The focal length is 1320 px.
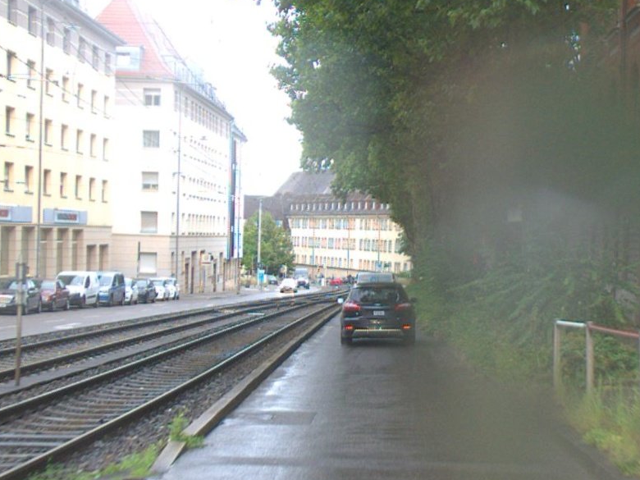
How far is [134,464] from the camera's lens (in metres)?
11.4

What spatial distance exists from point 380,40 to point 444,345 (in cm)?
1029

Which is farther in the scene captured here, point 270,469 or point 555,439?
point 555,439

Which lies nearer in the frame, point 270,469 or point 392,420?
point 270,469

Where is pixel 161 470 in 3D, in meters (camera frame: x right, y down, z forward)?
(-1.29, 1.80, 10.93)

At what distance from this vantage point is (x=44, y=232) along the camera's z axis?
79620 mm

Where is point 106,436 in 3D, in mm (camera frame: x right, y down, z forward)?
(-2159, 1897, 13582)

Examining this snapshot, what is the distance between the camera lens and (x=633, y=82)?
129 feet

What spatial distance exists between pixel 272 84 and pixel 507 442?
135 feet

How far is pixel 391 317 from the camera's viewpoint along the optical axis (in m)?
31.1

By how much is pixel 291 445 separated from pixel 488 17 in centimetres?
1043

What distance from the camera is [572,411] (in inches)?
516

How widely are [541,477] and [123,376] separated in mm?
12425

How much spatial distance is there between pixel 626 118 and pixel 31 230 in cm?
4446

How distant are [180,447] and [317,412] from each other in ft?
13.5

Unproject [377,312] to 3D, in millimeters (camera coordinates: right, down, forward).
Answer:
(1331, 1618, 30916)

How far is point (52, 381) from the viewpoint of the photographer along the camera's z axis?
66.1ft

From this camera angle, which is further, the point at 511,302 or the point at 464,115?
the point at 464,115

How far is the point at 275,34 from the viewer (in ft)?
149

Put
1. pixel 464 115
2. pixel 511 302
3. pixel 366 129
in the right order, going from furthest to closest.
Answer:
pixel 366 129 > pixel 464 115 > pixel 511 302

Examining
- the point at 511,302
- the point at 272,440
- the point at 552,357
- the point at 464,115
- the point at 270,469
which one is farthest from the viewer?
the point at 464,115

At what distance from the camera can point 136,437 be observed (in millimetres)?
13555

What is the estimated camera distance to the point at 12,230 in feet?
237
